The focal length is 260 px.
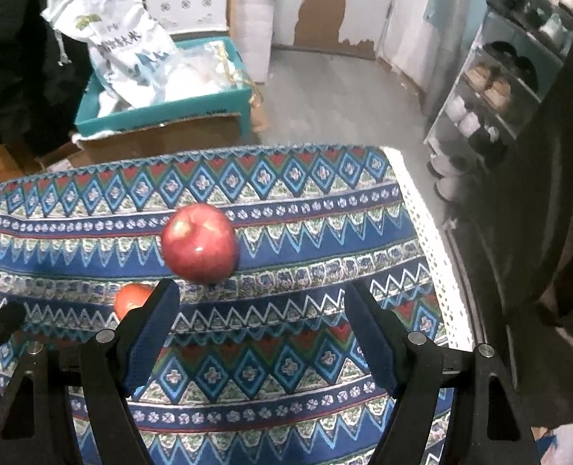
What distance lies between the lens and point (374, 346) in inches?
3.31

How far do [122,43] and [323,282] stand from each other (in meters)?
0.57

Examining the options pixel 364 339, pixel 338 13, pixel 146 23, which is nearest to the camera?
pixel 364 339

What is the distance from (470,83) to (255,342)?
104.0 centimetres

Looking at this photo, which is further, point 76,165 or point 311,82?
point 311,82

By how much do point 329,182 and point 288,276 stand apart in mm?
126

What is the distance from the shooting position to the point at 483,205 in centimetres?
72.5

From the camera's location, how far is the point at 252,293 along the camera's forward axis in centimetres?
25.5

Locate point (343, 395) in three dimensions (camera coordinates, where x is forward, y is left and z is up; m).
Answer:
(0.211, -0.056, -0.153)

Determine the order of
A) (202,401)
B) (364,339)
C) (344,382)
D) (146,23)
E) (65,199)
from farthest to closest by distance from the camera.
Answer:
1. (146,23)
2. (65,199)
3. (344,382)
4. (202,401)
5. (364,339)

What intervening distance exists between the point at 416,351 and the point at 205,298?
214mm

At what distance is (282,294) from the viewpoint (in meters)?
0.26

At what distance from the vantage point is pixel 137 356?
0.07 metres

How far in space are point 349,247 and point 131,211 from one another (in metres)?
0.25

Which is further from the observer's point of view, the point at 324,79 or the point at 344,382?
the point at 324,79

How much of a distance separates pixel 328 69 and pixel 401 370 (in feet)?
5.00

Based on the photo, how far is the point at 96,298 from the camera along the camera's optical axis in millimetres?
220

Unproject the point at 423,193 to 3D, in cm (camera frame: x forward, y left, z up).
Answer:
(88.2, -51.0, 13.4)

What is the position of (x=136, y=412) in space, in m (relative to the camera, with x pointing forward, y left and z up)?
(0.172, 0.131, -0.170)

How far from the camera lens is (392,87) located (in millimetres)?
1265

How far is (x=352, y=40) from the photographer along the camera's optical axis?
1.31 m

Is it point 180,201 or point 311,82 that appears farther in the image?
point 311,82

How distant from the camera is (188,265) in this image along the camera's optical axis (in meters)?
0.20
